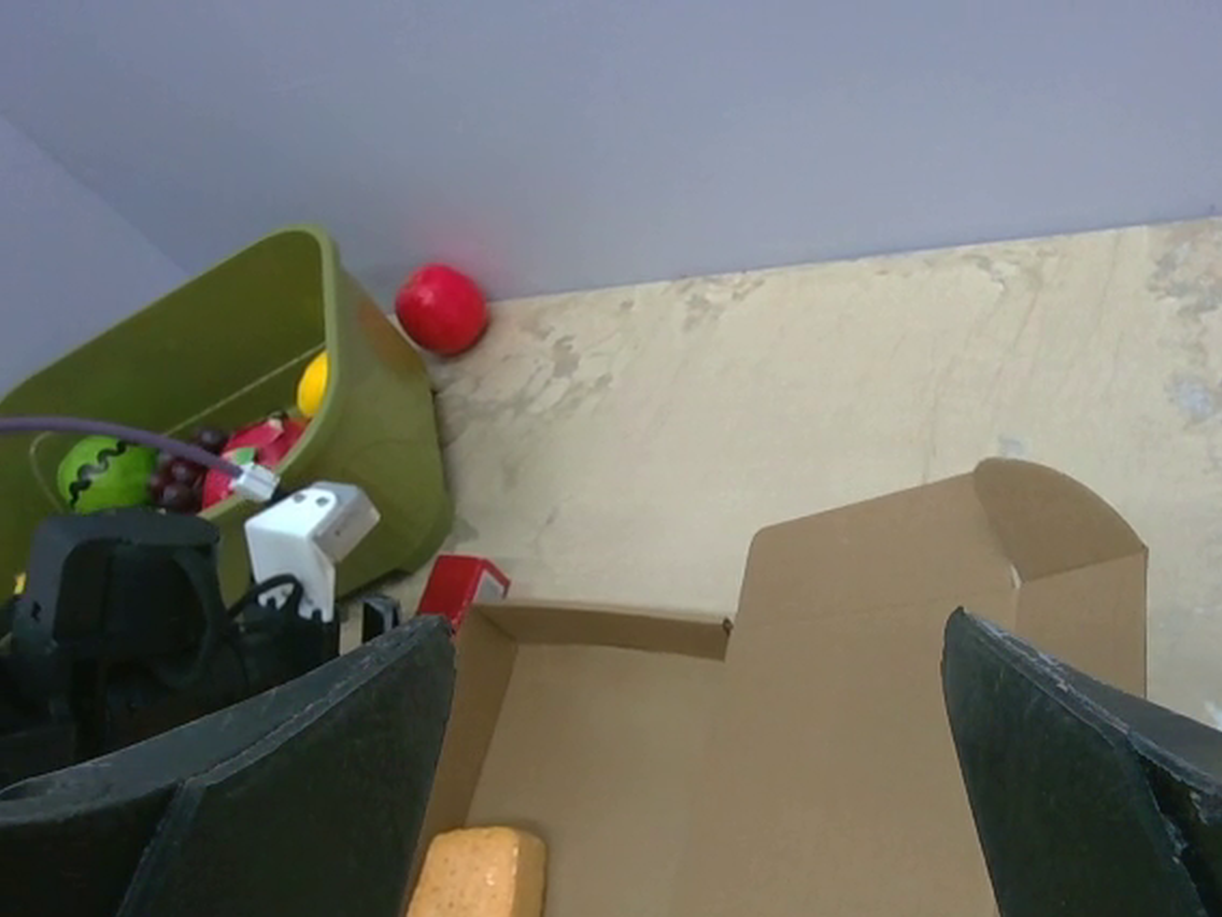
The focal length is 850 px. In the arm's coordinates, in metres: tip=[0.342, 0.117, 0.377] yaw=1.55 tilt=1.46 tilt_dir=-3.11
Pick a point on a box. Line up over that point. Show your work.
Box: at (743, 797)
Going straight down, the gripper lands at: (910, 868)
Error right in the image ≈ -0.082 m
Error up in the image ≈ 0.046 m
Image right, in the arm's axes = (cos(yaw), sin(yaw)) = (cos(1.55), sin(1.55)) = (0.021, 1.000)
Image up, in the arm's axes = (-sin(yaw), cos(yaw)) = (-1.000, 0.021)
Move = error right × image right + error up × image up = -0.082 × (0.021, 1.000) + 0.046 × (-1.000, 0.021) = (-0.048, -0.081) m
Target = tip + move = (0.342, 0.117) + (-0.048, -0.081) = (0.294, 0.036) m
Length of the move = √((-0.048)² + (-0.081)²) = 0.094 m
Lined up to begin with (within 0.02 m)? 0.094 ≥ 0.02, so no
